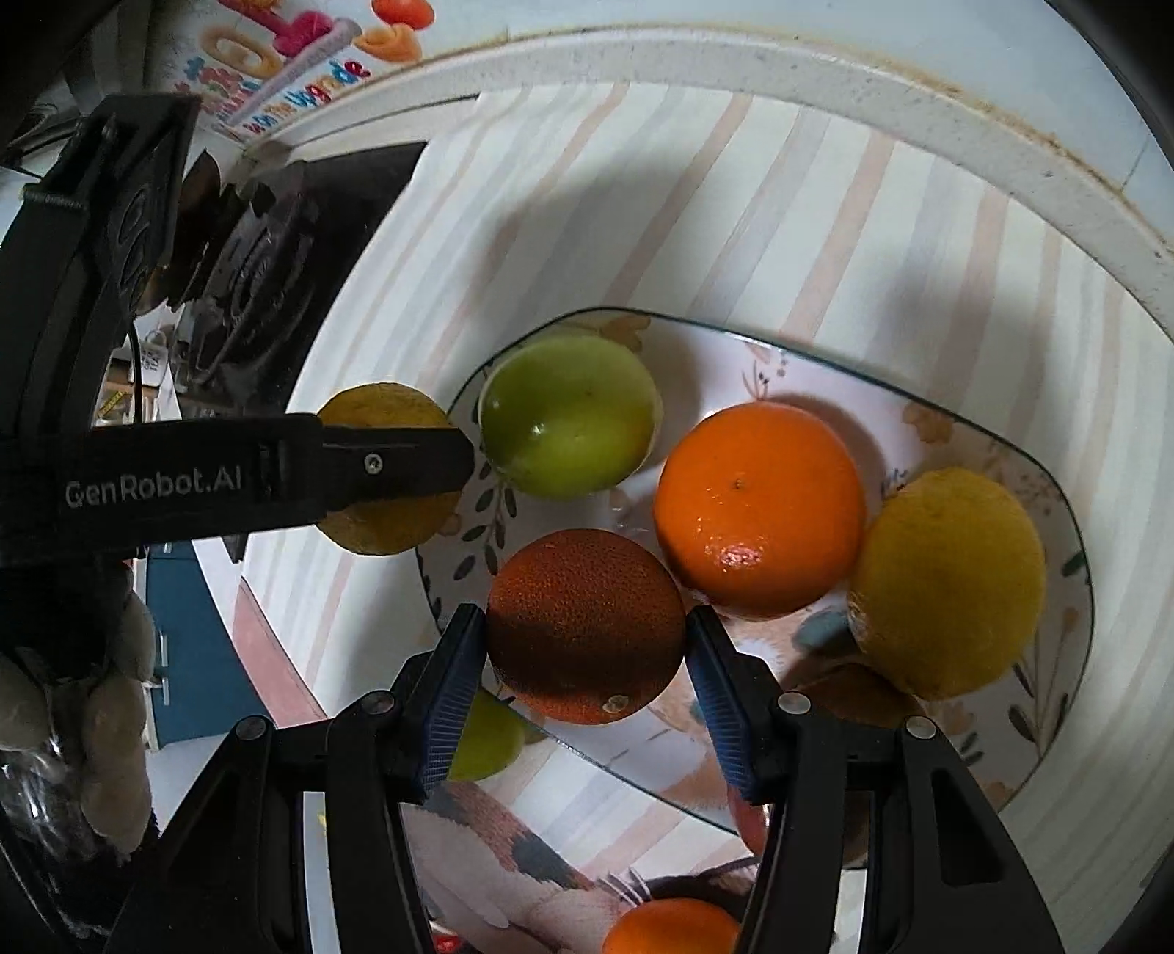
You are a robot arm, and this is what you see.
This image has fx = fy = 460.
<question>If the robot picked up the yellow lemon located at x=947, y=581, which horizontal direction would it need to carry it to reach the brown fruit located at x=585, y=614?</question>
<answer>left</answer>
<question>For the yellow lemon located at x=947, y=581, the stationary target, which direction must the green apple located at x=572, y=405 be moved horizontally in the image?</question>
<answer>right</answer>
<question>If the gripper picked up the yellow lemon located at x=947, y=581, would it bring it closer to the camera or farther from the camera to place it at the green apple located at x=572, y=405?</question>
<answer>farther</answer>
<question>Relative position in the image: is the plate located at x=870, y=412 right or left of the brown fruit located at x=585, y=614?</question>
<answer>right</answer>
